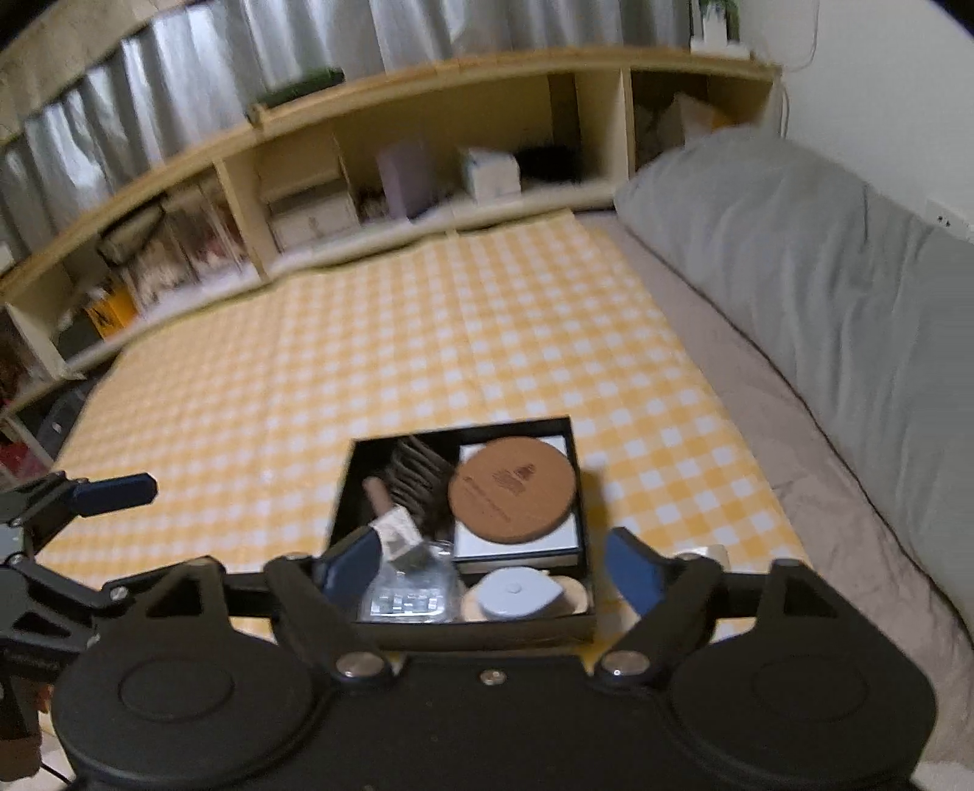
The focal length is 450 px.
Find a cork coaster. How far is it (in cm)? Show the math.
Pixel: (512, 493)
Opposite edges: (468, 529), (561, 453)
Span in the image = √((561 - 468)² + (529 - 453)²) = 120 px
Real span ≈ 9.4 cm
Depth = focal length · real span / span in the image = 450 · 9.4 / 120 = 35.2 cm
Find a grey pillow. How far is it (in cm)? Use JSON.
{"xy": [857, 297], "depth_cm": 36.0}
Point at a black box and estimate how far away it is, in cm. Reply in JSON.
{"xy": [370, 454], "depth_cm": 40.2}
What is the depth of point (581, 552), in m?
0.301
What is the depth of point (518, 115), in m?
0.805
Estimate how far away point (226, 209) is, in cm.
65.9
